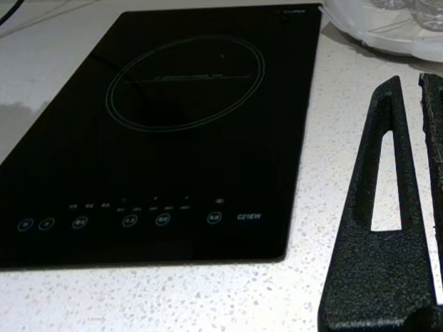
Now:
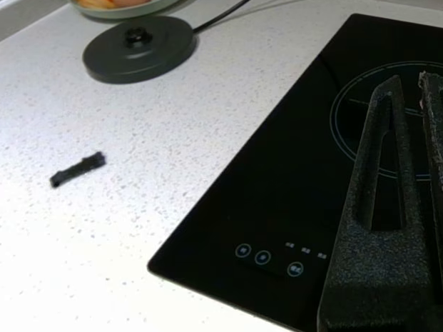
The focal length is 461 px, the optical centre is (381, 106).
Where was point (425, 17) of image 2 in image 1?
[194, 2]
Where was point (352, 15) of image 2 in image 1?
[123, 13]
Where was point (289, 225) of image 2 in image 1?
[72, 193]
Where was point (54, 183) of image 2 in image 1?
out of view
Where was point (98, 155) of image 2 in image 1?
out of view
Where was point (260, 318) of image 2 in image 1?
[51, 270]
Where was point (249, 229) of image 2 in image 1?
[31, 207]
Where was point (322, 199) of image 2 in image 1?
[102, 165]
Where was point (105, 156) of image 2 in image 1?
out of view
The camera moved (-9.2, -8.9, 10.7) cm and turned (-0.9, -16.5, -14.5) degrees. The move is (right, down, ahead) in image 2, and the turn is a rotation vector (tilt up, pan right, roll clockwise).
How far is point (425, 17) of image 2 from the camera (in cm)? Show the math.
Match in image 1: (194, 2)
Lens distortion: small
Without the rotation = (194, 2) rotated by (0.9, 16.5, 14.5) degrees = (364, -24)
Shift in x = 364 − 425 = -61 px
Pixels from centre = 364 − 381 = -17 px
Depth = (focal length × move right − pixels from centre × move ahead) / shift = (461 × (-9.2) − (-17) × 10.7) / (-61) = (-4241.2 − (-181.9)) / (-61) = -4059.3 / (-61) = 66.5 cm
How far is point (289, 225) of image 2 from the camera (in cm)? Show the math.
Match in image 1: (72, 193)
Lens distortion: small
Without the rotation = (72, 193) rotated by (0.9, 16.5, 14.5) degrees = (227, 121)
Shift in y = 121 − 225 = -104 px
Pixels from centre = 121 − 106 = 15 px
Depth = (focal length × move down − pixels from centre × move ahead) / shift = (461 × (-8.9) − 15 × 10.7) / (-104) = (-4102.9 − 160.5) / (-104) = -4263.4 / (-104) = 41.0 cm
